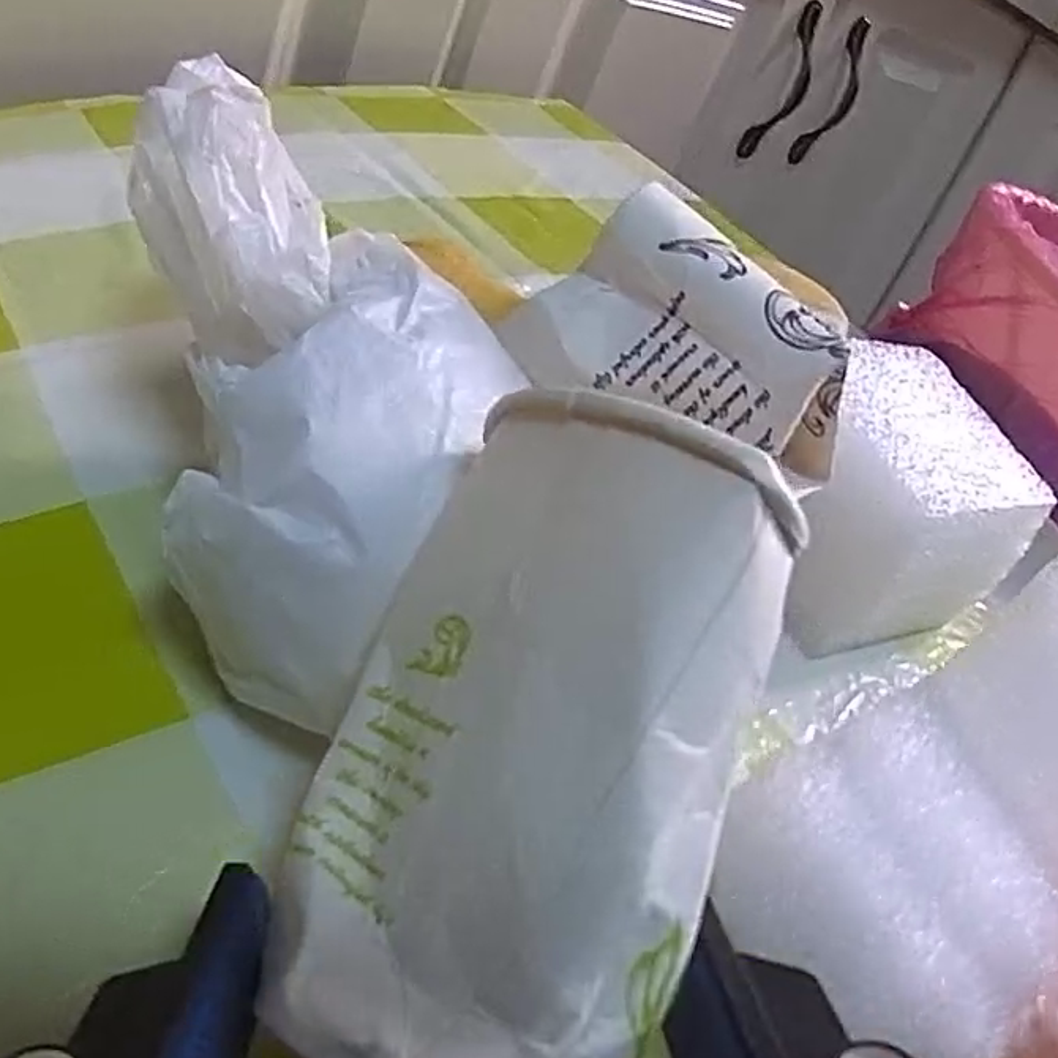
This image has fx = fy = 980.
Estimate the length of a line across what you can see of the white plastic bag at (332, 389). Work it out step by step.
Real span ≈ 5.2 cm
Opposite edges: (200, 403), (517, 371)
Span in the image = √((517 − 200)² + (403 − 371)²) = 319 px
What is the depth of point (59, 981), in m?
0.131
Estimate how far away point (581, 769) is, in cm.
10.0
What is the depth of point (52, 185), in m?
0.266
